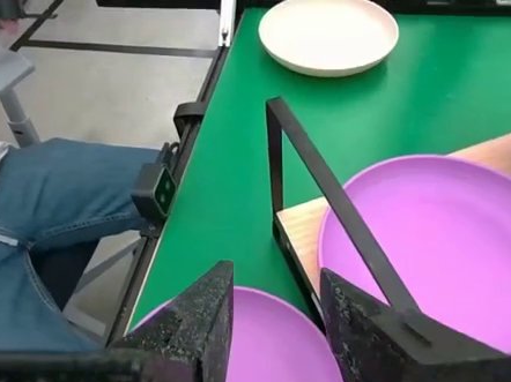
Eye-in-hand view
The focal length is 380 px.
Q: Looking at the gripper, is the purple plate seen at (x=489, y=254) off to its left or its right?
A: right
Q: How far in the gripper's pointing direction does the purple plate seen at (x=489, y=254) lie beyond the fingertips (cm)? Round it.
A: 18 cm
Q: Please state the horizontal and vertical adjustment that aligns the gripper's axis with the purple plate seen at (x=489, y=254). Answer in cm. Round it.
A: 20 cm to the right / 9 cm down
